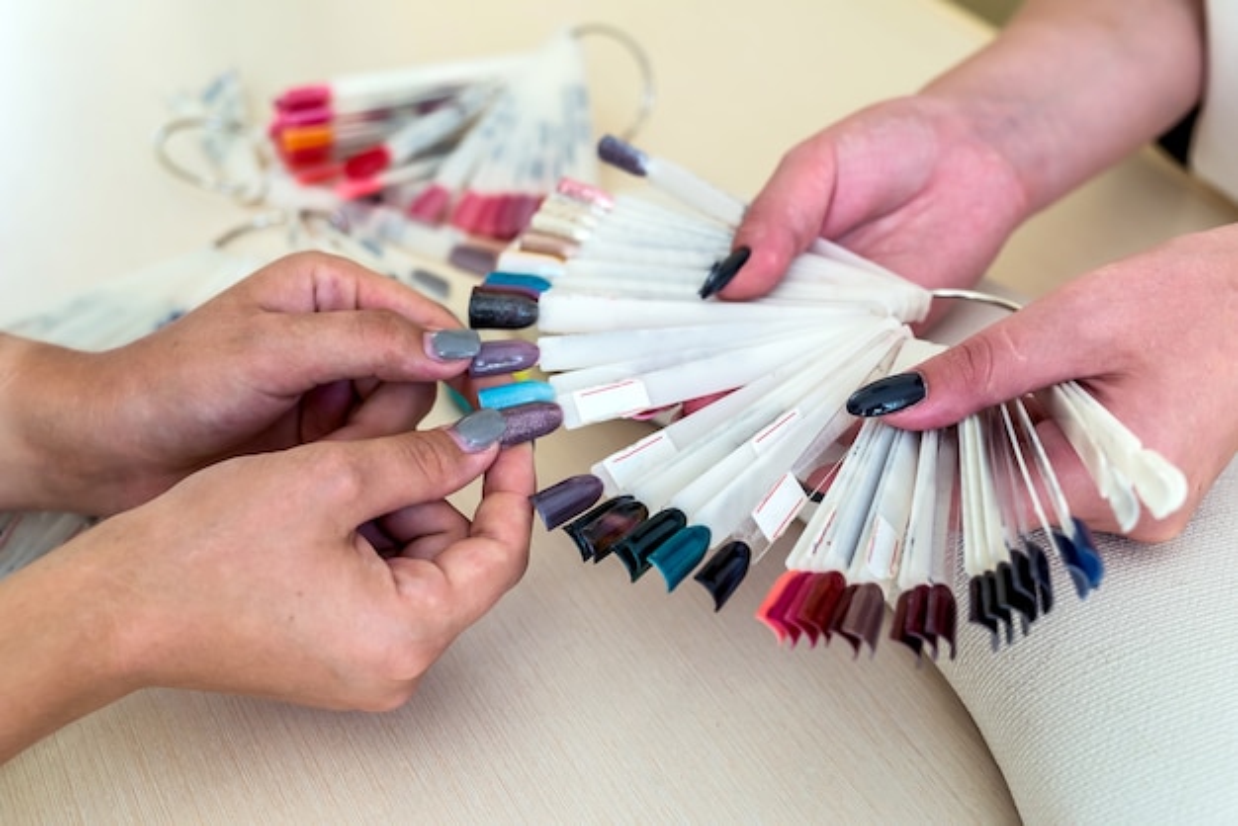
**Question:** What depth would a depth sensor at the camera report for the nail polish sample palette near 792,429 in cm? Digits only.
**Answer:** 36.5

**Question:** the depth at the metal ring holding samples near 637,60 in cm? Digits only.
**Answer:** 56.8

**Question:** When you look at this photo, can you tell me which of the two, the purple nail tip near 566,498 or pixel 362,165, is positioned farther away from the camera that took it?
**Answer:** pixel 362,165

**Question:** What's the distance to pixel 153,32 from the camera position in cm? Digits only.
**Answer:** 56.5

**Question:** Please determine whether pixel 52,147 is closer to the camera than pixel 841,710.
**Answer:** No

